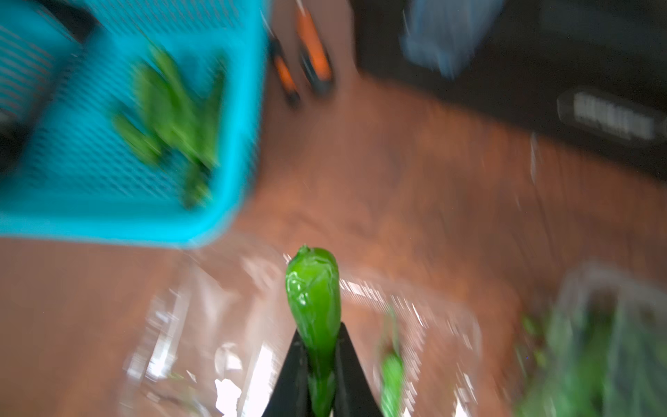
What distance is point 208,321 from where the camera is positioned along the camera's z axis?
0.222 m

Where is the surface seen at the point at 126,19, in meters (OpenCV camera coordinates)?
(-0.232, -0.204, 0.272)

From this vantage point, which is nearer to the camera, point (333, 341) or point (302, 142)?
point (333, 341)

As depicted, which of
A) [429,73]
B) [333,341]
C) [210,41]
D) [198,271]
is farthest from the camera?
[210,41]

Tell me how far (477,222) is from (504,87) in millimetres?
105

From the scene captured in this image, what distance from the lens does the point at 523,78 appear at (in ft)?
0.538

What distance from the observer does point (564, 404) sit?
0.538 ft

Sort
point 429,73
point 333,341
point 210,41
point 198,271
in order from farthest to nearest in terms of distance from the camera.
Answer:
point 210,41, point 198,271, point 429,73, point 333,341

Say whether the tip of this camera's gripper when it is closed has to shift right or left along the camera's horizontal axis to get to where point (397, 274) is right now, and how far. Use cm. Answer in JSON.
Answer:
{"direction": "right", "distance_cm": 6.5}

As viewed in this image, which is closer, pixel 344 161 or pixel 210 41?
pixel 344 161

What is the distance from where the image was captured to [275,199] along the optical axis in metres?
0.236

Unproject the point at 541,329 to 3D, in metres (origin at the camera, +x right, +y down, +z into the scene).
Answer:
(0.182, 0.097, 0.196)

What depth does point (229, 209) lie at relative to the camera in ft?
0.446

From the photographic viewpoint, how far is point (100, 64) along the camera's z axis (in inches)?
11.16

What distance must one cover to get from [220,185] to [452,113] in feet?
0.738

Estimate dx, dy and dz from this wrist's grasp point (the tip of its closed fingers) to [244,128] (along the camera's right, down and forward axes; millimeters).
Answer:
(-49, -94, 44)

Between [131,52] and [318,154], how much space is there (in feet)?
0.858

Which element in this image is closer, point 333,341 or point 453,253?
point 333,341

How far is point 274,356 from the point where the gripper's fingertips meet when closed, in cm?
14.6

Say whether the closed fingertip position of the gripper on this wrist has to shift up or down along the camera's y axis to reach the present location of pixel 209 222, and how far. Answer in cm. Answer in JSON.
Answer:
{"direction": "up", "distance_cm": 4.2}

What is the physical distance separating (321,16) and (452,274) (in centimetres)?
28.9

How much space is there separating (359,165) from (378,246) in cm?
7.7

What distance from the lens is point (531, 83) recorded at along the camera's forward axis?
16.5 cm

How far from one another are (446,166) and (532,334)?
15.0cm

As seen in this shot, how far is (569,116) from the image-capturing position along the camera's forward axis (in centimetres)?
17.7

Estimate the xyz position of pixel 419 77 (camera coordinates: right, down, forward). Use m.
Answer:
(0.085, -0.108, 0.210)

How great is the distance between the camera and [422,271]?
0.212m
